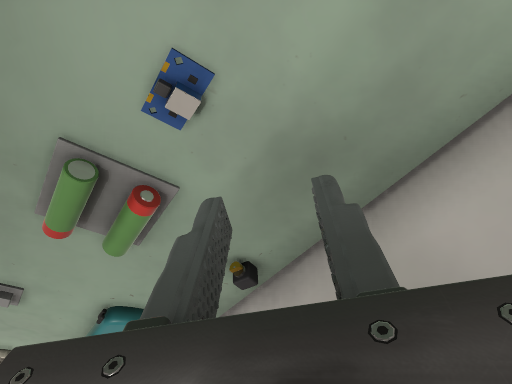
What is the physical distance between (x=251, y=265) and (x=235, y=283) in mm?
23

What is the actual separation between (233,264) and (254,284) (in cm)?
2.8

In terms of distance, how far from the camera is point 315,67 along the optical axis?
181mm

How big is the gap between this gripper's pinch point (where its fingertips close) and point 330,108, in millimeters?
85

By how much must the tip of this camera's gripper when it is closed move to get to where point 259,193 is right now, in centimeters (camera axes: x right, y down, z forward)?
(-0.4, -0.5, 9.8)

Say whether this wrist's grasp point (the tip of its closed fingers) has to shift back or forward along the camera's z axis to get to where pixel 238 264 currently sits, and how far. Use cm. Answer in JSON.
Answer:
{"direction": "forward", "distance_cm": 15.0}

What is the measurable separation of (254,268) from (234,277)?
22 mm

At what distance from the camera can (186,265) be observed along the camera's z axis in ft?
0.351

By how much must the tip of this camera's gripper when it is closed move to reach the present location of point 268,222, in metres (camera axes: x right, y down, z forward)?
(0.004, 0.020, 0.123)

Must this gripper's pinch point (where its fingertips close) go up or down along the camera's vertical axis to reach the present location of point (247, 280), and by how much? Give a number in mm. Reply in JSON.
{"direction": "down", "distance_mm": 77}

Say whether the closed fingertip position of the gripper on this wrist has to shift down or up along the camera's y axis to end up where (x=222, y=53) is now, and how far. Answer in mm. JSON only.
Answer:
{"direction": "up", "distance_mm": 81}

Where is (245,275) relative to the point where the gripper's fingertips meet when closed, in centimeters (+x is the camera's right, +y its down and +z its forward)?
(-1.7, 7.2, 15.0)

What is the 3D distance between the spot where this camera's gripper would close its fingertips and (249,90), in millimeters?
76

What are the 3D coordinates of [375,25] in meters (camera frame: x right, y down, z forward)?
(0.062, -0.086, 0.167)

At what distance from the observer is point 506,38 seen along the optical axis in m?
0.174

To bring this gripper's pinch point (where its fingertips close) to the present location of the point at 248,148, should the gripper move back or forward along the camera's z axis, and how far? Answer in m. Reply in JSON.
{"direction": "forward", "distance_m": 0.067}

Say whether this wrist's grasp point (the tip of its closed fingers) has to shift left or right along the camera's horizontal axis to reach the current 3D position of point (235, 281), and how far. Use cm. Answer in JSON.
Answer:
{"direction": "left", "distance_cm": 2.6}

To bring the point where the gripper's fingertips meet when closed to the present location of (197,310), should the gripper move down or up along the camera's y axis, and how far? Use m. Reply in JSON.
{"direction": "down", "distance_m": 0.029}

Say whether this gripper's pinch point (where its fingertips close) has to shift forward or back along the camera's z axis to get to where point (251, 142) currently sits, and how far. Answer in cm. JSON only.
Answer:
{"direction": "forward", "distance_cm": 6.3}

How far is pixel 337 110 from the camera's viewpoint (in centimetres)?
20.1
